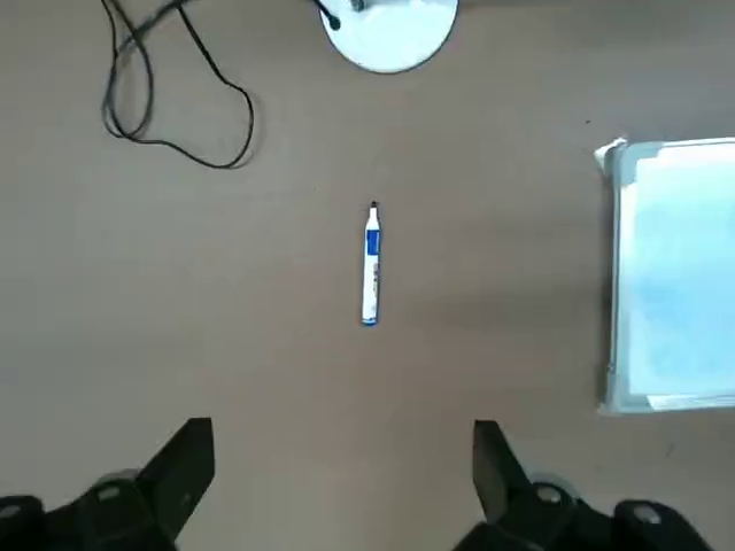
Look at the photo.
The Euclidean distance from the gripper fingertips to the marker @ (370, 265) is 34.5 centimeters.
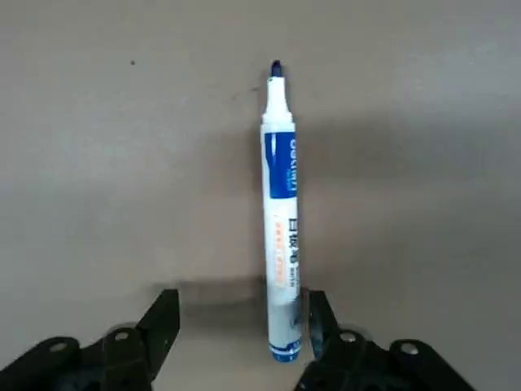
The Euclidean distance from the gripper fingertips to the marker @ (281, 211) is 5.3 centimeters.
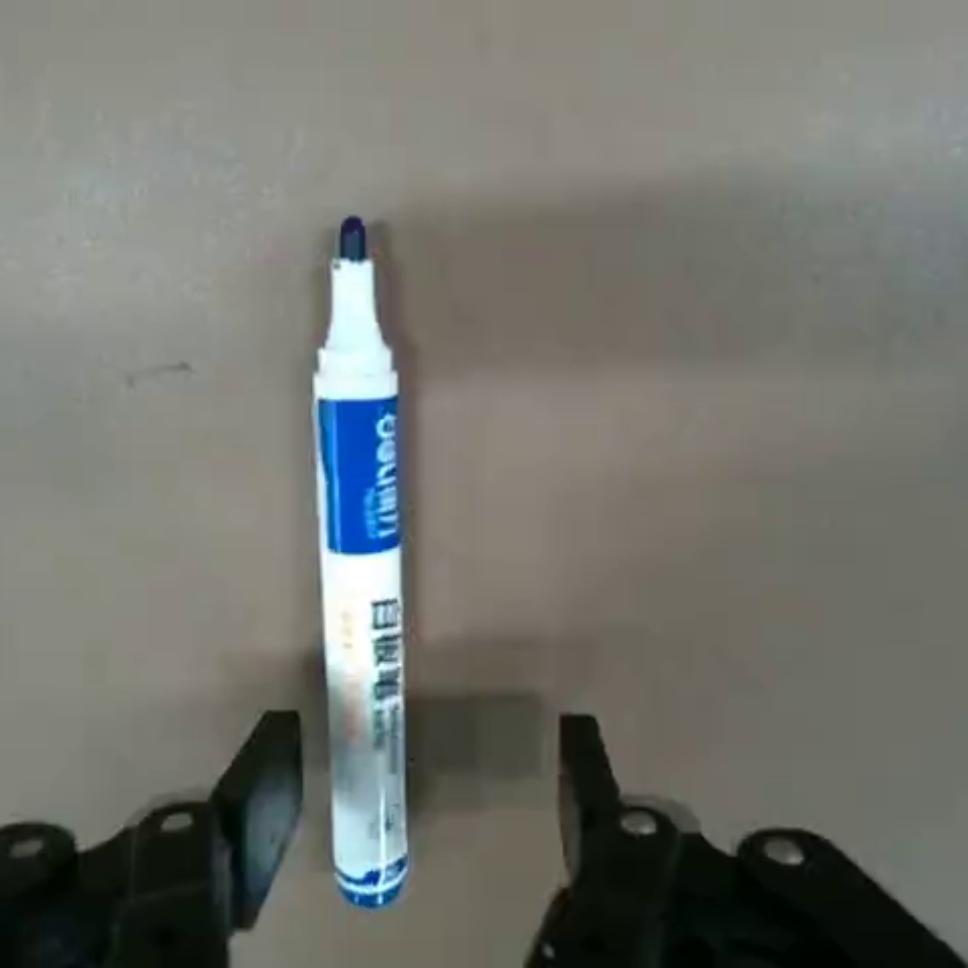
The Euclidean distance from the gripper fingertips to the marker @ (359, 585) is 3.9 centimeters.
